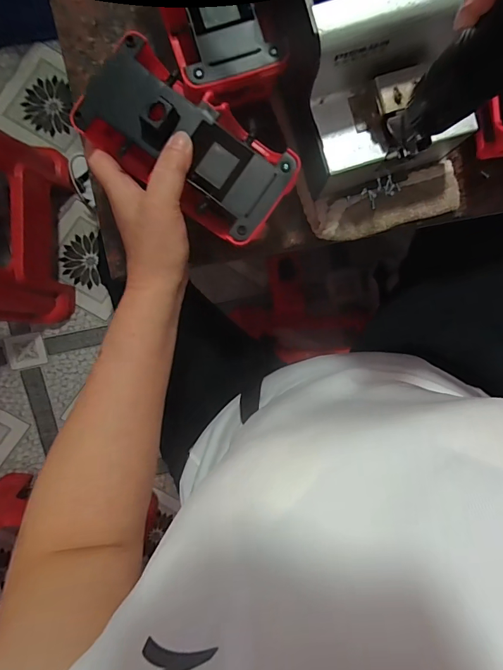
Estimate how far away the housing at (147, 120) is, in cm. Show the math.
Edge pixels: (91, 76), (270, 216)
Physical span ≈ 16.6 cm
Span in pixels = √((270 − 91)² + (216 − 76)²) = 227 px
Focal length ≈ 400 px
Depth = focal length × physical span ÷ span in pixels = 400 × 16.6 ÷ 227 = 29.3 cm
